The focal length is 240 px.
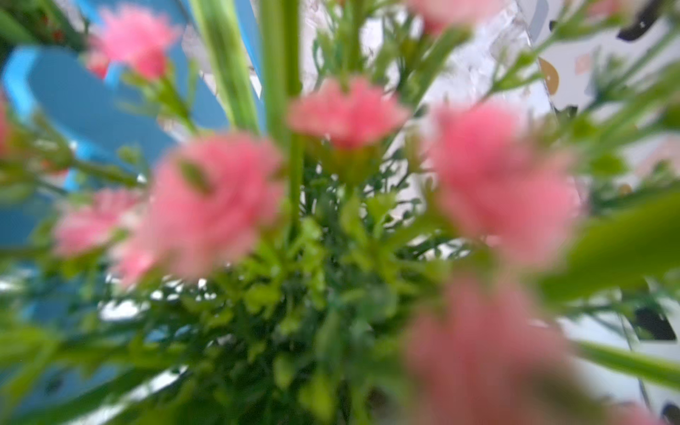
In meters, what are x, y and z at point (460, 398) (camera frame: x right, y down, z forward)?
(0.022, 0.031, 0.041)

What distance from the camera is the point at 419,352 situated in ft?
0.139

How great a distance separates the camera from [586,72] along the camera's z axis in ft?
0.855

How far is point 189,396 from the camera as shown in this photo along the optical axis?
6.5cm

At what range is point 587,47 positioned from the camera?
25.7 cm

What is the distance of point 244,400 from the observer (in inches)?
2.78

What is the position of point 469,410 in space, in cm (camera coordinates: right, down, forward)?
(2.3, 3.1, 4.0)

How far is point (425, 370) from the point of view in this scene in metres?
0.045

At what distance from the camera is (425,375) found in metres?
0.045

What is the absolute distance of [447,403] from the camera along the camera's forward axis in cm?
4.2

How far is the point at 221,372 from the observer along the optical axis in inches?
2.89

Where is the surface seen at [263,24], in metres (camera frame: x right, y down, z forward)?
(-0.014, -0.035, 0.048)

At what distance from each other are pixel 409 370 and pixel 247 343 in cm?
3.7
